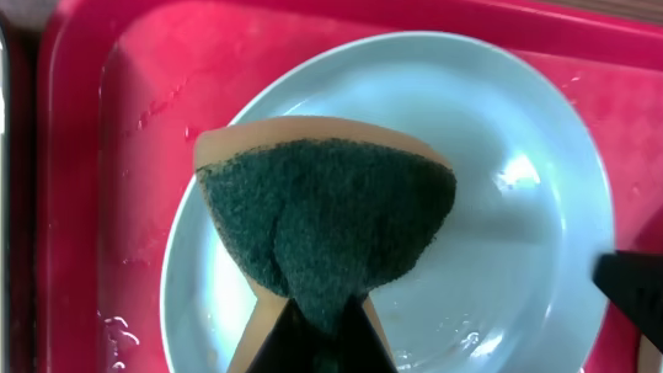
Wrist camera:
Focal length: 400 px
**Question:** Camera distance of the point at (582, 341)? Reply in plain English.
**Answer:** The depth of the point at (582, 341) is 0.179 m.

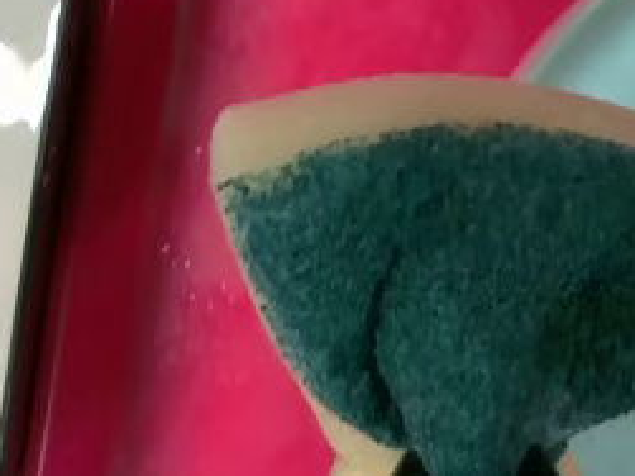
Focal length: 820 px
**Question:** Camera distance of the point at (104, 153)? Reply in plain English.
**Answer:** The depth of the point at (104, 153) is 0.186 m.

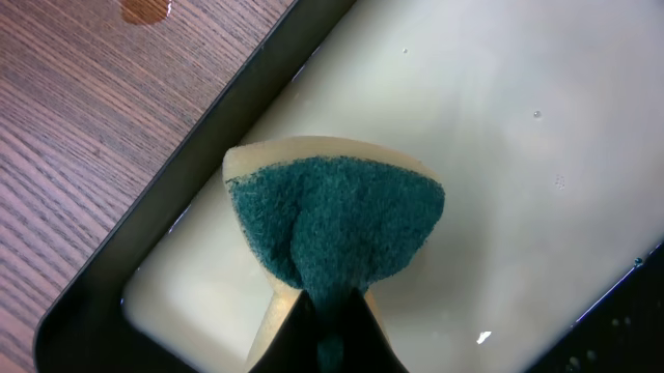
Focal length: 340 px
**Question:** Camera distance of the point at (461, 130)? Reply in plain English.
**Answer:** The depth of the point at (461, 130) is 0.143 m.

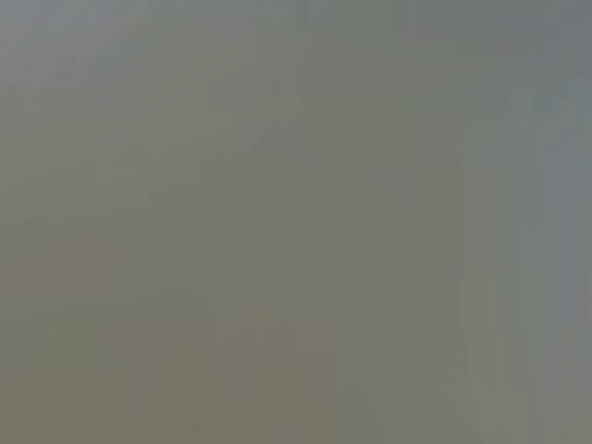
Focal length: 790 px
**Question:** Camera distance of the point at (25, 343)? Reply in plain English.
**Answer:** The depth of the point at (25, 343) is 0.595 m.

